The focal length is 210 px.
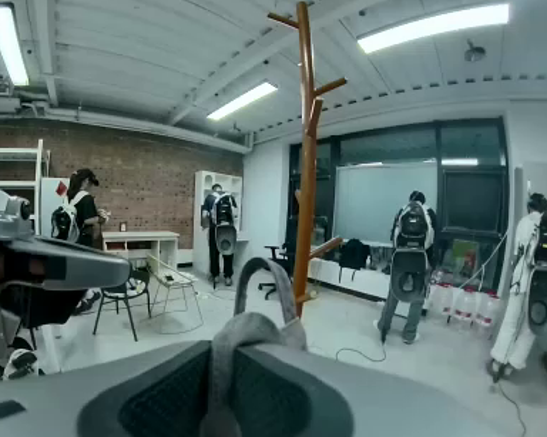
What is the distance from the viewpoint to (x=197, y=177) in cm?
358.4

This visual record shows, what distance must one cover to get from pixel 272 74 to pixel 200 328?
9.299 feet

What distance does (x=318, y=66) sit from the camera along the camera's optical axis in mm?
2171

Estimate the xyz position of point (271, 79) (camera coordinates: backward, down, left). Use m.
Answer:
(-2.419, -1.691, -0.039)

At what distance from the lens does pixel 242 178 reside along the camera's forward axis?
4.46 m

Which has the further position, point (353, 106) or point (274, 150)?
point (274, 150)

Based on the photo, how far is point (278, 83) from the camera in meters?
2.51

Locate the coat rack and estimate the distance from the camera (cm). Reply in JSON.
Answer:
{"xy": [305, 157], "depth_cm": 46.9}

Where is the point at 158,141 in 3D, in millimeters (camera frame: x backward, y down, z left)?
(-3162, -1340, 1858)

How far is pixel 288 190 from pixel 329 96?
1.78 m

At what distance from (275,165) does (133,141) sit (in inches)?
98.83

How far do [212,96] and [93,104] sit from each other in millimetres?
1862

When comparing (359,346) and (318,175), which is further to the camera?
(318,175)

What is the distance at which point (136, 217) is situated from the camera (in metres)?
2.94

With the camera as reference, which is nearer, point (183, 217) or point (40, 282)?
point (40, 282)

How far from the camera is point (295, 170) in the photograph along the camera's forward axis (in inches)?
161.64

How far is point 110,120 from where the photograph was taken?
2271mm

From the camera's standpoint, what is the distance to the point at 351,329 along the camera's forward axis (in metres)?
2.03
